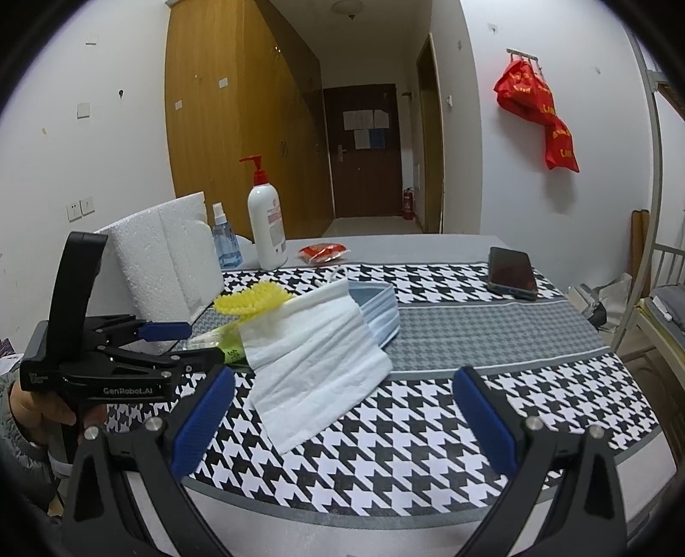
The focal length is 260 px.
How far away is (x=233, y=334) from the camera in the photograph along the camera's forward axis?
0.232m

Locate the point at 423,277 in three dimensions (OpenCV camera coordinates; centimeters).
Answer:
(11.7, -2.0, 36.9)

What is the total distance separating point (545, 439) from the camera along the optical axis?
52mm

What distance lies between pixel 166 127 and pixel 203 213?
1614mm

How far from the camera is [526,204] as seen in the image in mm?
1083

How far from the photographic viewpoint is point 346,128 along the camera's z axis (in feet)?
10.694

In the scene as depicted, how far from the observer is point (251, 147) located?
1350mm

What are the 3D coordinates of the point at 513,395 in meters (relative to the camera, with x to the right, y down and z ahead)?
(0.142, 0.086, 0.172)

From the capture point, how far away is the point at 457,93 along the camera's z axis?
113.7 centimetres

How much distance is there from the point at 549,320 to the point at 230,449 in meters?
0.356

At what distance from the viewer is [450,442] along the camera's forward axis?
0.150m

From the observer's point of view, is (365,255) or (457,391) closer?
(457,391)

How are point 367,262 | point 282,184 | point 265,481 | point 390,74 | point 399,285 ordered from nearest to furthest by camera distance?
point 265,481 → point 399,285 → point 367,262 → point 282,184 → point 390,74

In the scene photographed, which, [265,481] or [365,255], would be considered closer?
[265,481]

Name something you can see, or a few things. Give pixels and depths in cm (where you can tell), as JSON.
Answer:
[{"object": "small spray bottle", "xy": [225, 240], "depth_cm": 46.1}, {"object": "phone", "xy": [512, 272], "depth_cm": 33.3}, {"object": "packet", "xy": [227, 347]}]

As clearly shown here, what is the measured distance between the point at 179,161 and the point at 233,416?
1763 millimetres

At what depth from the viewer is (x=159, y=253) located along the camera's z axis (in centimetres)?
24.5

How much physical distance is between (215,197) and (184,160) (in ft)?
1.181
